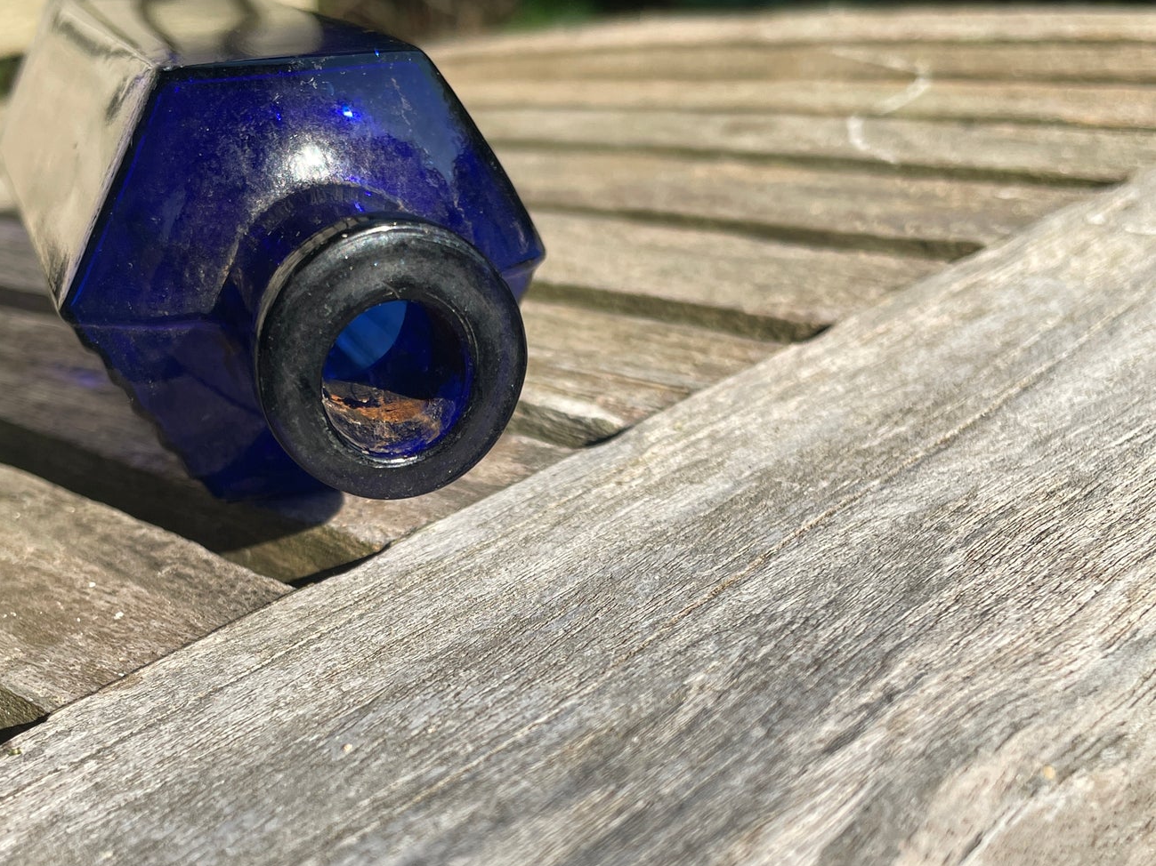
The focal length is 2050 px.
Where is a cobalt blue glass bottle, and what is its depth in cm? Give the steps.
Pixel: (275, 239)
Edge pixels: (49, 3), (486, 450)
Apparent size = √((486 - 49)² + (450 - 3)²) = 625 px
True size ≈ 6.4 cm
Depth = focal length · true size / apparent size = 2050 · 6.4 / 625 = 21.0 cm
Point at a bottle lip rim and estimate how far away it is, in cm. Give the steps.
Pixel: (347, 294)
Edge pixels: (337, 485), (430, 222)
Apparent size = √((430 - 337)² + (485 - 222)²) = 279 px
True size ≈ 2.6 cm
Depth = focal length · true size / apparent size = 2050 · 2.6 / 279 = 19.1 cm
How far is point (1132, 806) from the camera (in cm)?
18.5
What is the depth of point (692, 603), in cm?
20.3
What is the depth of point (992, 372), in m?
0.244
